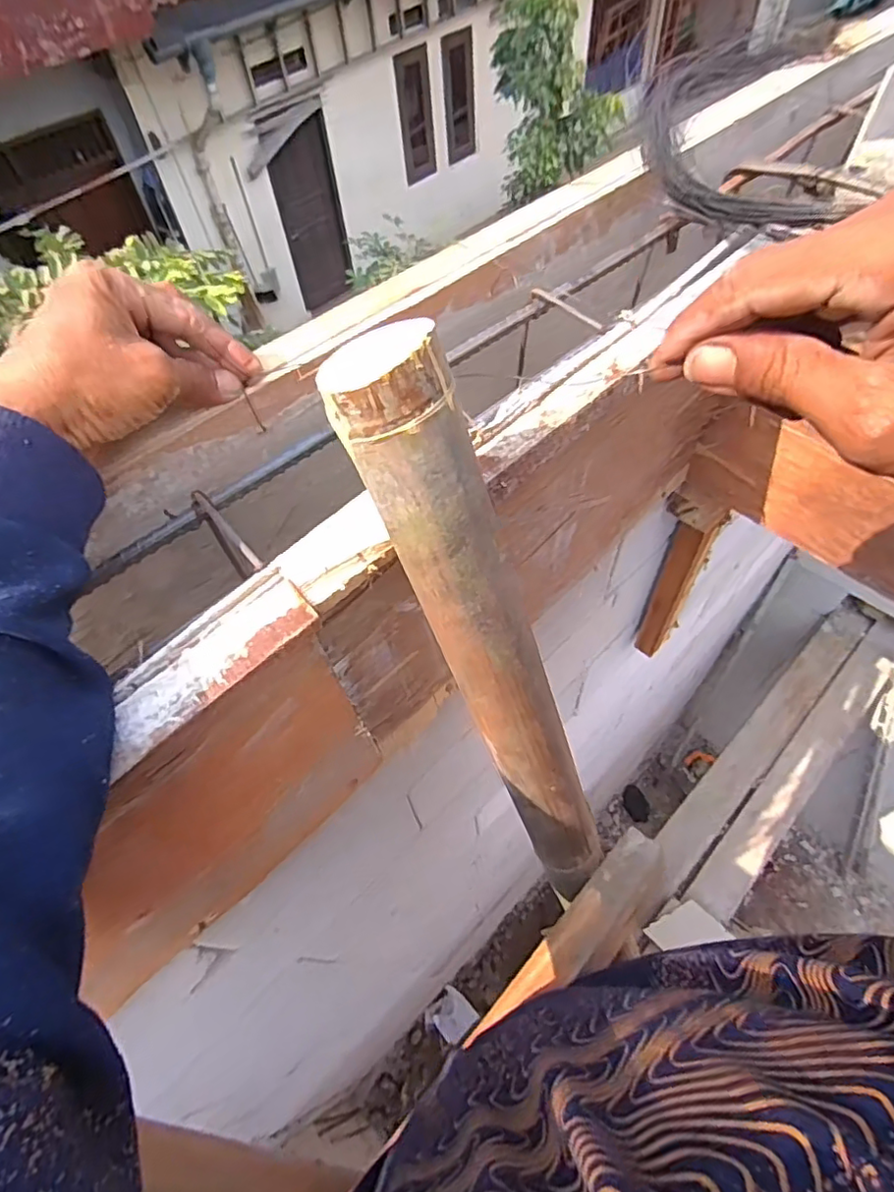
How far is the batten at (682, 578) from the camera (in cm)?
92.4
